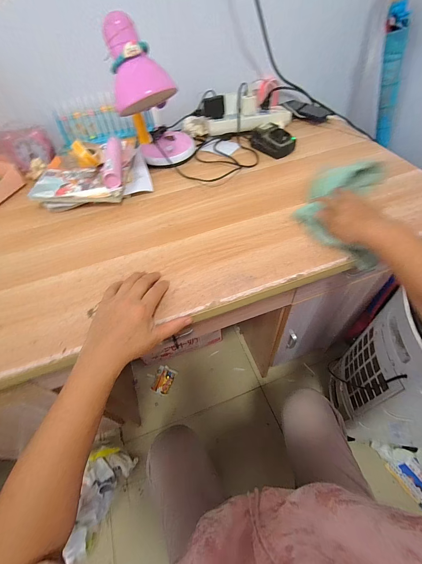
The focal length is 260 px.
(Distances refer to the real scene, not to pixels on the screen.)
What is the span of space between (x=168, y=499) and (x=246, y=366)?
0.613 metres

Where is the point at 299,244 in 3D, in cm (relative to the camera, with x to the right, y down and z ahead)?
(15.3, -6.4, 44.1)

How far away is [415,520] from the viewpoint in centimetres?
19.8

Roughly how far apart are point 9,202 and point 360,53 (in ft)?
3.428

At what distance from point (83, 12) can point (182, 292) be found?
609 mm

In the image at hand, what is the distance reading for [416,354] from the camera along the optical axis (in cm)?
46.9

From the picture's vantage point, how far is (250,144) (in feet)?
2.148

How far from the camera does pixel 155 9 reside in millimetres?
559

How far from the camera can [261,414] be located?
0.941m

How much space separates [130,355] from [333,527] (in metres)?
0.271

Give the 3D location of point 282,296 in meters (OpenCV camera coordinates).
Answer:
(0.144, 0.030, 0.516)

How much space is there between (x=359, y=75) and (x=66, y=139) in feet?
2.921

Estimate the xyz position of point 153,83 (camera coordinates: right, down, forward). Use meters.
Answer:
(-0.096, -0.329, 0.424)

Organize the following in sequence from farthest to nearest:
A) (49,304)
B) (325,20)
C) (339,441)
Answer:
(325,20)
(339,441)
(49,304)

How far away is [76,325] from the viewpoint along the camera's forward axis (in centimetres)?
37.9

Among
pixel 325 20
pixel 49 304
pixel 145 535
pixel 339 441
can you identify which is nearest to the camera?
pixel 49 304

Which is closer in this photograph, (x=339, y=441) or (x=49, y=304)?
(x=49, y=304)

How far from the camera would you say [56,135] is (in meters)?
0.623

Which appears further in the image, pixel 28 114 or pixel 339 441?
pixel 28 114

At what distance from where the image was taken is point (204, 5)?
1.903ft

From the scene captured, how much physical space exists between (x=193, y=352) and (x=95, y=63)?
0.927 m

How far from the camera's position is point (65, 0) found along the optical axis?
0.496 m

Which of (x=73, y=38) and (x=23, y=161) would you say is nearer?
(x=73, y=38)
